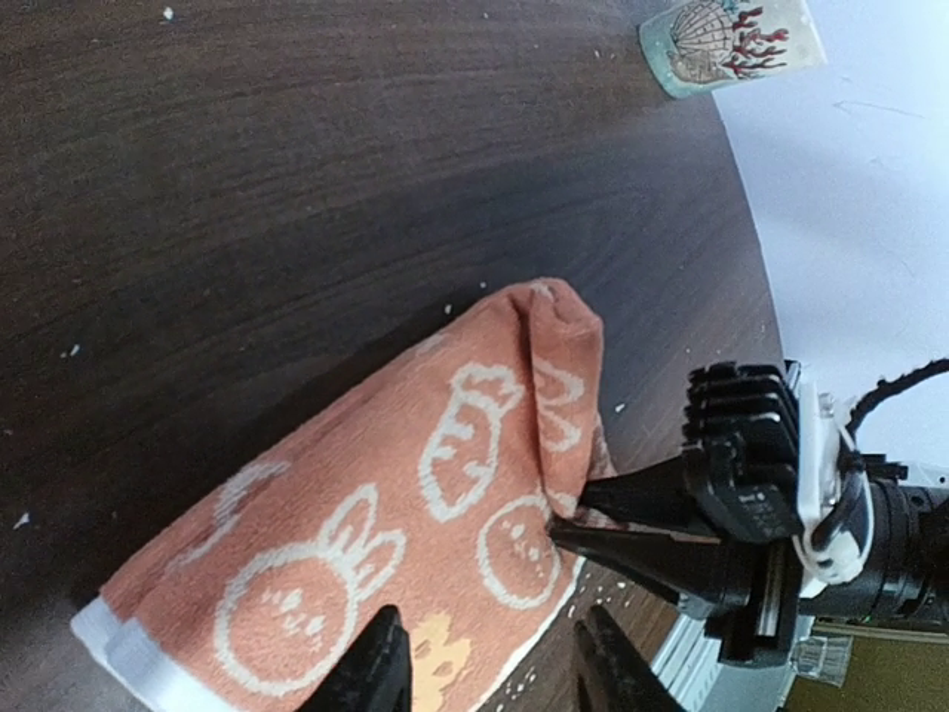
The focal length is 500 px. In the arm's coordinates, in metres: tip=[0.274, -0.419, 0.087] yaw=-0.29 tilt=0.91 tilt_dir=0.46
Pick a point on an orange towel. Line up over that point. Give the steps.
Orange towel: at (412, 497)
Going straight down, the gripper lands at: (355, 569)
Gap right in the picture ≈ 0.022 m
Gap up in the picture ≈ 0.021 m
Picture right, in the arm's axes = (cos(yaw), sin(yaw)) = (cos(-0.29), sin(-0.29)) = (0.958, -0.286)
Picture up, in the arm's axes = (-sin(yaw), cos(yaw)) = (0.286, 0.958)
Move = gap right · picture right + gap up · picture up = 0.022 · (0.958, -0.286) + 0.021 · (0.286, 0.958) = (0.027, 0.014) m
Goal = tip + move = (0.274, -0.419) + (0.027, 0.014) = (0.301, -0.405) m
Length of the move = √(0.027² + 0.014²) = 0.030 m
Lined up to begin with (within 0.02 m)? 0.030 ≥ 0.02, so no
